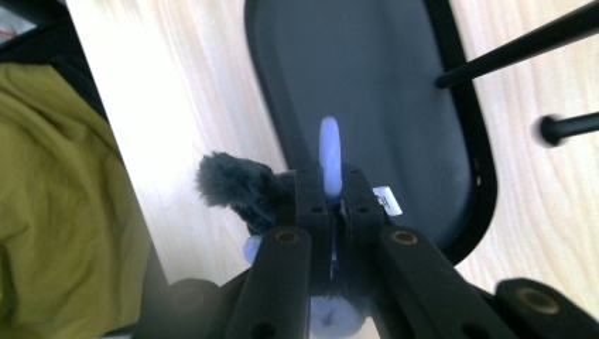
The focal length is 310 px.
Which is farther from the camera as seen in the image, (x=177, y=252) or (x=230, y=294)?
(x=177, y=252)

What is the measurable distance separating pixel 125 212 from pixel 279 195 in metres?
0.32

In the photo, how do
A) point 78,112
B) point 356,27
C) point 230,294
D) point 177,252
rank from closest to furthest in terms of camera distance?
point 230,294 → point 356,27 → point 177,252 → point 78,112

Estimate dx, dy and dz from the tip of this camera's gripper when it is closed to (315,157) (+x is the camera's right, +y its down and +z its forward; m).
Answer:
(0.006, -0.017, 0.161)

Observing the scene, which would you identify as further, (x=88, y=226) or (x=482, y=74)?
(x=88, y=226)

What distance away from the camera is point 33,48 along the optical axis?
0.40 meters

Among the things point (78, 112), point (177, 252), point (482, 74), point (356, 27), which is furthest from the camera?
point (78, 112)

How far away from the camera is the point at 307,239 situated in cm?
7.0

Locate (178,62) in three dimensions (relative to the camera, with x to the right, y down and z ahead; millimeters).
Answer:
(-108, -95, 274)

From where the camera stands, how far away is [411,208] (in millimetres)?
272

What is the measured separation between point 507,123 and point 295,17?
0.663 feet

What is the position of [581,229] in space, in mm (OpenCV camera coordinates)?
(248, 53, 268)

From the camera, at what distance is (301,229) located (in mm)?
73

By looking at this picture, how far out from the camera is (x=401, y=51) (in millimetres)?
256

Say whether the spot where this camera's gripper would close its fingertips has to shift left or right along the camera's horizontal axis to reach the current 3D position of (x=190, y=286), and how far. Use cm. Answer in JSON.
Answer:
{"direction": "left", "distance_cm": 3.0}

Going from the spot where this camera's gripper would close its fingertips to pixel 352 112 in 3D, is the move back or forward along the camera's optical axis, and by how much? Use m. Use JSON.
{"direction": "forward", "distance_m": 0.154}

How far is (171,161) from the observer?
0.29 meters

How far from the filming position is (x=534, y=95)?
0.26 meters

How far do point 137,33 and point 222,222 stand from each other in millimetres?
188

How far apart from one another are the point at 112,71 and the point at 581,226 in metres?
0.44

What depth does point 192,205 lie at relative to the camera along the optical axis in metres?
0.29

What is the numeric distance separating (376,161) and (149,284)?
1.006 feet

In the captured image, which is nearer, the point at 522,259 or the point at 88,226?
the point at 522,259

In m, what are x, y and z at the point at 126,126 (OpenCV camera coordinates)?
(-0.162, -0.040, 0.287)

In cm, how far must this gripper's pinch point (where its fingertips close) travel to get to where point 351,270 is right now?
3.9

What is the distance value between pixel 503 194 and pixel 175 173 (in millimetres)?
298

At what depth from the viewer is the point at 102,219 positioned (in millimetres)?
335
